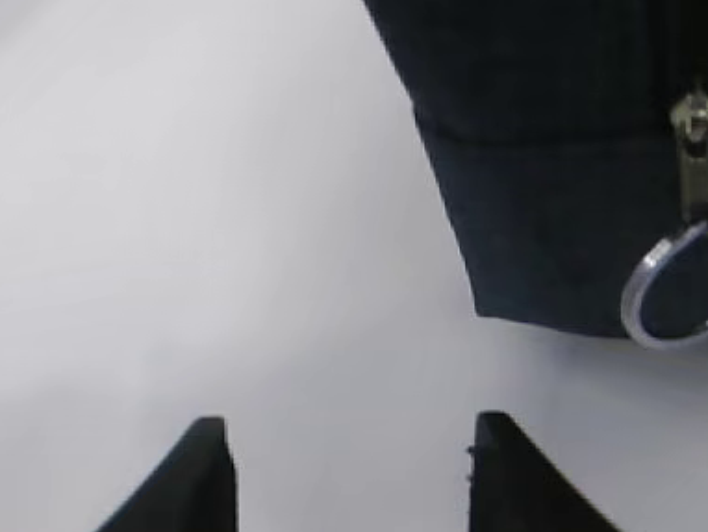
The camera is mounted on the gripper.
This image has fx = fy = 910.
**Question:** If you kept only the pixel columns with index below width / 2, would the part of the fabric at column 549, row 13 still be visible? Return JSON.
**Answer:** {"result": "no"}

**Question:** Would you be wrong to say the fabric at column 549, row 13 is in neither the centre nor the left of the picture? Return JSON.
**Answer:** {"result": "no"}

